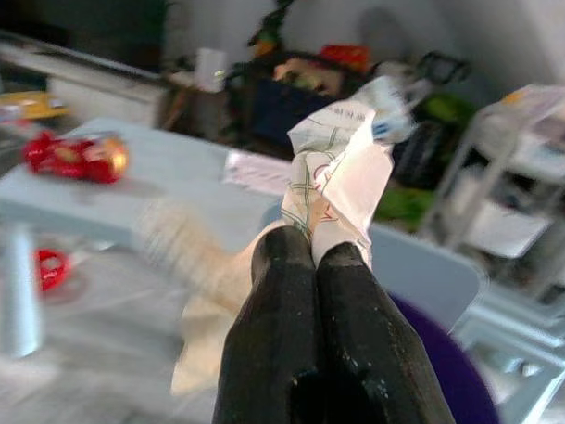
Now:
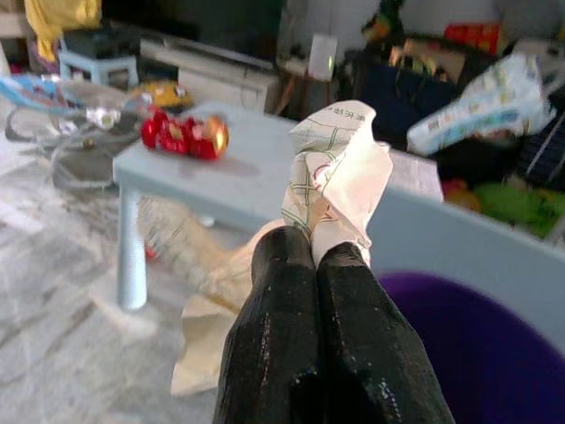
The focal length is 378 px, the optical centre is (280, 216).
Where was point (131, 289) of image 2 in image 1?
[21, 332]
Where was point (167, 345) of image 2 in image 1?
[73, 389]
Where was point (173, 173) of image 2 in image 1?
[70, 201]
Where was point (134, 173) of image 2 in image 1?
[22, 204]
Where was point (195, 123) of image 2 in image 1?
[88, 143]
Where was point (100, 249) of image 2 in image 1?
out of view
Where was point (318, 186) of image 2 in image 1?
moved
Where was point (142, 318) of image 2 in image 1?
[38, 363]
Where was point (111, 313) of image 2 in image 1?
out of view
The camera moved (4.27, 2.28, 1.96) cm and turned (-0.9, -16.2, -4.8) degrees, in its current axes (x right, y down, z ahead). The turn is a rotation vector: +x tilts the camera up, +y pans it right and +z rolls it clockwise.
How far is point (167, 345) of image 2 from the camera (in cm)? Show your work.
Match in image 1: (73, 389)
Lens distortion: small
With the camera's turn undone = (73, 389) rotated by (0.9, 16.2, 4.8) degrees = (185, 352)
Disparity in x = 185 - 167 = 18 px
Pixels from centre = 185 - 280 = -95 px
Depth = (focal length · move right - pixels from centre · move ahead) / disparity = (378 · 4.27 - (-95) · 1.96) / 18 = (1614.06 - (-186.2)) / 18 = 1800.26 / 18 = 100.0 cm
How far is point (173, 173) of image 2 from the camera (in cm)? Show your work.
Match in image 1: (70, 201)
Lens distortion: small
With the camera's turn undone = (70, 201) rotated by (0.9, 16.2, 4.8) degrees = (195, 185)
Disparity in x = 195 - 173 = 22 px
Pixels from centre = 195 - 280 = -85 px
Depth = (focal length · move right - pixels from centre · move ahead) / disparity = (378 · 4.27 - (-85) · 1.96) / 22 = (1614.06 - (-166.6)) / 22 = 1780.66 / 22 = 80.9 cm
